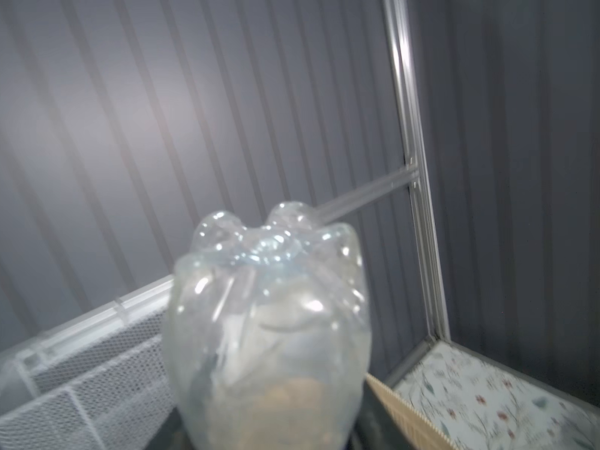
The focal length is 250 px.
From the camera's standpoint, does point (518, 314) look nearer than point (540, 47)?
No

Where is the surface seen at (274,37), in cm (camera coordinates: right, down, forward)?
(-4.6, -29.5, 42.4)

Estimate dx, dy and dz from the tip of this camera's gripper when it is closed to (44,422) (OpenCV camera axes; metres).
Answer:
(-0.215, 0.112, 0.108)

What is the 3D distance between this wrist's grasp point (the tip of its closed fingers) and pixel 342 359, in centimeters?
3.4

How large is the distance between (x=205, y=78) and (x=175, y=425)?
0.411 meters

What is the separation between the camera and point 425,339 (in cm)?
77.4

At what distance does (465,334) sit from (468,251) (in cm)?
24.8

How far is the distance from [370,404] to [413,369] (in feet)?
2.399

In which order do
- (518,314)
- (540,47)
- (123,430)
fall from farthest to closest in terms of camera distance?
(518,314) → (540,47) → (123,430)

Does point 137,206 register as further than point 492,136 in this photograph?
No

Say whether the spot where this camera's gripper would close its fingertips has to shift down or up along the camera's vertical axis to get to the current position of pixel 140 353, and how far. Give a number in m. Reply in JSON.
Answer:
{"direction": "down", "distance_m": 0.069}

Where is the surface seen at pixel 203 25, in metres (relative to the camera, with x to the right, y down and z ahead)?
(-0.143, -0.273, 0.358)

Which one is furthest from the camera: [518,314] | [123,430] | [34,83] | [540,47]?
[518,314]

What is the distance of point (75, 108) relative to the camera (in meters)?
0.284

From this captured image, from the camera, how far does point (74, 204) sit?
0.293 m

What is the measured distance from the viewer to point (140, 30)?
315mm

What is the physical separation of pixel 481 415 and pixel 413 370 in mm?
150

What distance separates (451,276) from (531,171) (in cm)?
30.3

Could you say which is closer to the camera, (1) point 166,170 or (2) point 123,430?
(2) point 123,430

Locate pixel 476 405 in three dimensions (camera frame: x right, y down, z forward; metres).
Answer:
(0.367, 0.355, 0.569)

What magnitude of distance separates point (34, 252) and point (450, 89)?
0.741 meters

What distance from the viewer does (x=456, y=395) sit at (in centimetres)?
59.8

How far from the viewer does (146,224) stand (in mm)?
340

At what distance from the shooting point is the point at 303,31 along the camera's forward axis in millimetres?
454

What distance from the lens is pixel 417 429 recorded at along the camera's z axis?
0.931 feet

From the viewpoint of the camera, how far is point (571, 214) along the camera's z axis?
1.578ft

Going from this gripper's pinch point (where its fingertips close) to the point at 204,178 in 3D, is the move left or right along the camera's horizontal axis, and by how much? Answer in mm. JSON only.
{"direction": "left", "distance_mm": 139}
